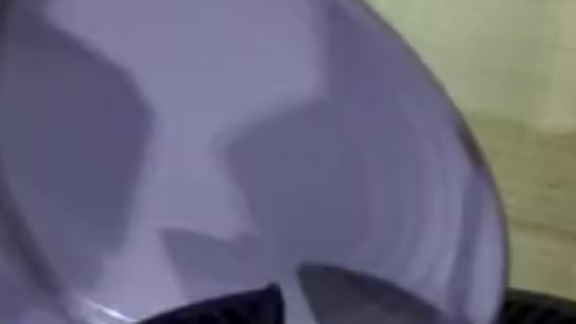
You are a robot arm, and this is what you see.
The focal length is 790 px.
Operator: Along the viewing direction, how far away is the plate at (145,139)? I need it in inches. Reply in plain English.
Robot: The plate at (145,139) is at a depth of 8 inches.
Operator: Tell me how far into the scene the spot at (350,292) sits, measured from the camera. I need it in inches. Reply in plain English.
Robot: The z-distance from the camera to the spot at (350,292) is 8 inches.
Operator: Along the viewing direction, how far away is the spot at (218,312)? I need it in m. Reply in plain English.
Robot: Looking through the camera, the spot at (218,312) is about 0.18 meters away.
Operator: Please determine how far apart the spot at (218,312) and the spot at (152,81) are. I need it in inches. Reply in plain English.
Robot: The spot at (218,312) and the spot at (152,81) sit about 2 inches from each other.
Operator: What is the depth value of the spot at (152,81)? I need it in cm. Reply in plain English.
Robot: Seen from the camera, the spot at (152,81) lies at a depth of 18 centimeters.
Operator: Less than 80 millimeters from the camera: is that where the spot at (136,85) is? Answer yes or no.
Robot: No.
